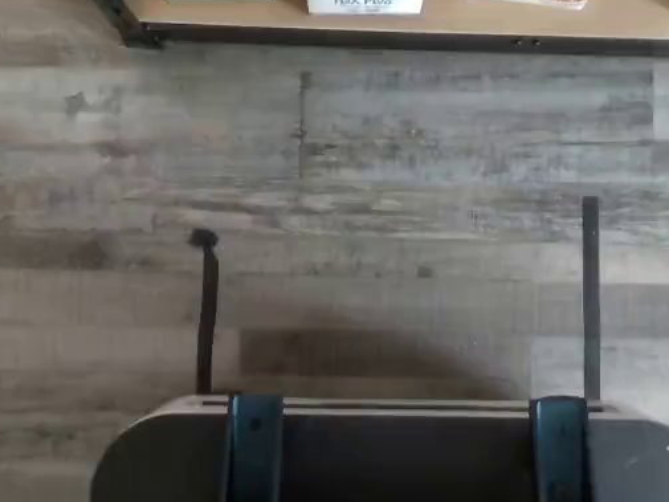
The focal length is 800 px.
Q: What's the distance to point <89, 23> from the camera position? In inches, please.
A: 39.2
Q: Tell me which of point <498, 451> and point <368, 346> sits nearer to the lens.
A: point <498, 451>
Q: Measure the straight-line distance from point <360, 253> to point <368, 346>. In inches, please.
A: 4.4
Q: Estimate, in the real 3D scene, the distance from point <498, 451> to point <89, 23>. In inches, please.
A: 28.1
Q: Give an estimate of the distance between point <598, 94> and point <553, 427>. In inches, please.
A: 20.1
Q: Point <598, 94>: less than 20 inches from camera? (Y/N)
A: N.
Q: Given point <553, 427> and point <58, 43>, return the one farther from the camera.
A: point <58, 43>
